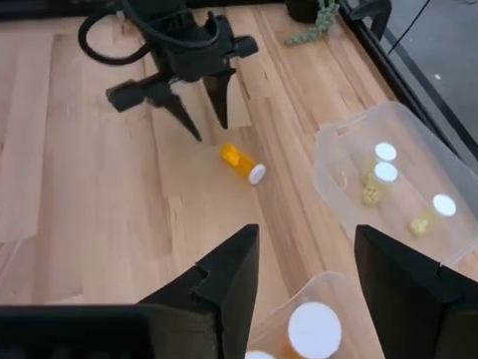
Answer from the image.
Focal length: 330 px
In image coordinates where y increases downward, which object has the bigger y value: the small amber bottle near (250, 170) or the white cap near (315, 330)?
The white cap

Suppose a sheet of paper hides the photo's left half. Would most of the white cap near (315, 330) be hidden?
No

